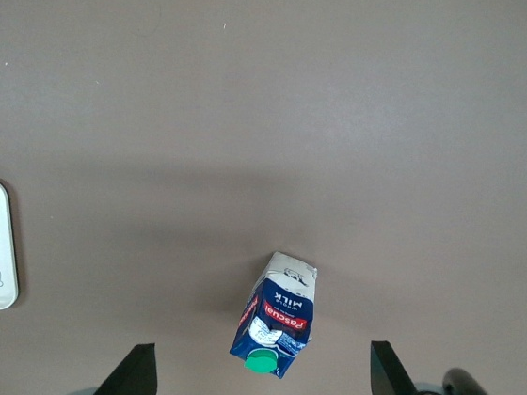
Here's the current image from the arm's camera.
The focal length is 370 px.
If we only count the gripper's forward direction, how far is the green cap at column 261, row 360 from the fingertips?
Approx. 21.3 cm.
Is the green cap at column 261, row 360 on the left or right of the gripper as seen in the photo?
Should be left.
